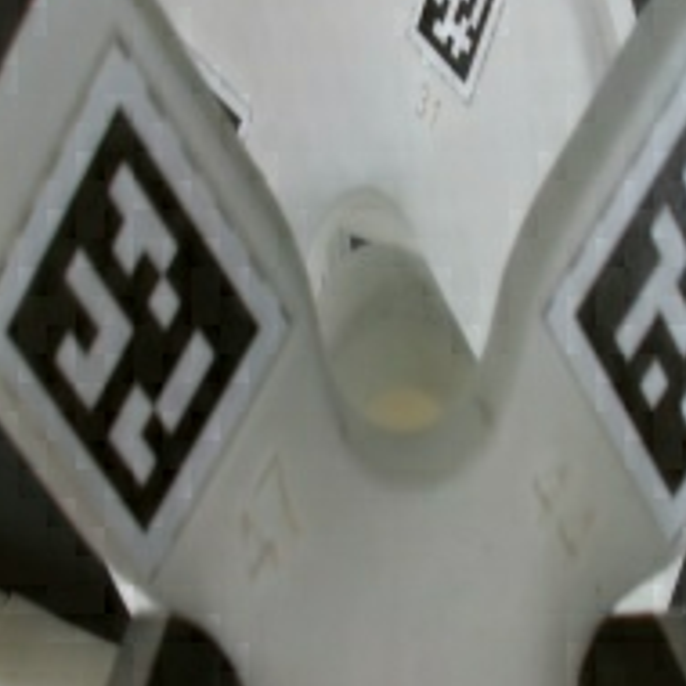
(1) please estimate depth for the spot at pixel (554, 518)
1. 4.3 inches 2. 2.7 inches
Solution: 2.
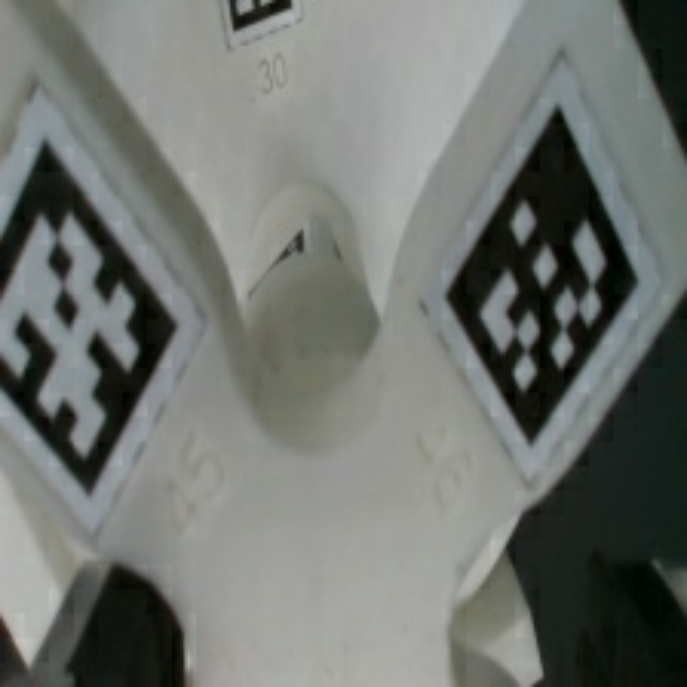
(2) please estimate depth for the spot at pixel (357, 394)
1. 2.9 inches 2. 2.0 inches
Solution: 1.
